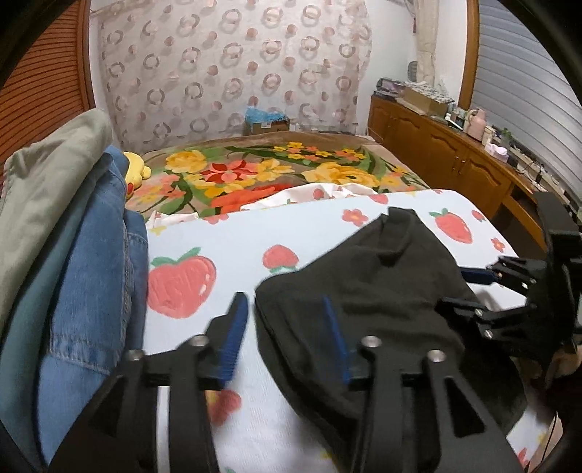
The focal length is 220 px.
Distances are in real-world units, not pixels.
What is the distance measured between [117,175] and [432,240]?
12.42 inches

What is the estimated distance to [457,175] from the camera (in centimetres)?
104.6

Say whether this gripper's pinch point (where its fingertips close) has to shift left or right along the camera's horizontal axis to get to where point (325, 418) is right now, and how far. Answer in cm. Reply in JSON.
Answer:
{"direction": "right", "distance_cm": 2.5}

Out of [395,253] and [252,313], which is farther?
[395,253]

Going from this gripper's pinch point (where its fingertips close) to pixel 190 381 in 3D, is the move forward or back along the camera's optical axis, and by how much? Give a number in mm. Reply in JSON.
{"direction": "back", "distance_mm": 75}

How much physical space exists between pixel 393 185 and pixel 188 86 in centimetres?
160.4

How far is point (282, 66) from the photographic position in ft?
4.38

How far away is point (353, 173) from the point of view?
923 mm

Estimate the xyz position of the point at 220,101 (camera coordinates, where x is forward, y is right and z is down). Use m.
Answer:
(1.437, -0.525, -1.124)

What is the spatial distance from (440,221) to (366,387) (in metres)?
0.30

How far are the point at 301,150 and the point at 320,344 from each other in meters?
1.07

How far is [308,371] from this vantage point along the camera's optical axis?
0.13m

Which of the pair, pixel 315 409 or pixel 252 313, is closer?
pixel 315 409

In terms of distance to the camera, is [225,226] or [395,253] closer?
[395,253]

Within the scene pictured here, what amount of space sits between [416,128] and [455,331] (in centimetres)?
167.4

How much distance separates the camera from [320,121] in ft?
5.69

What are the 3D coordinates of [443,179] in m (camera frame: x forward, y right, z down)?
(1.167, 1.036, -0.431)

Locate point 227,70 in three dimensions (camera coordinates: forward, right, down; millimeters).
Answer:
(1265, -455, -1327)

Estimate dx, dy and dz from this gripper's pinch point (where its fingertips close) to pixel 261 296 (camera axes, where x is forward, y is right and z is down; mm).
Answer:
(42, -20, 6)

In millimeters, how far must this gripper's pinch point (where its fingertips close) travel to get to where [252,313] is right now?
59

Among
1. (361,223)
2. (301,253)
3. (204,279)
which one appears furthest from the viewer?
(361,223)

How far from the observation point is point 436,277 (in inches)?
7.43

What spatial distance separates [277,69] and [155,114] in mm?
1038

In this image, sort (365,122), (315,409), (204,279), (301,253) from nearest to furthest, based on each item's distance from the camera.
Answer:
1. (315,409)
2. (204,279)
3. (301,253)
4. (365,122)

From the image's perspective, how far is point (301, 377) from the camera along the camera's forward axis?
126 mm

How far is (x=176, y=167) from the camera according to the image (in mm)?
884

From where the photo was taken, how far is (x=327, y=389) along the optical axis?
113mm
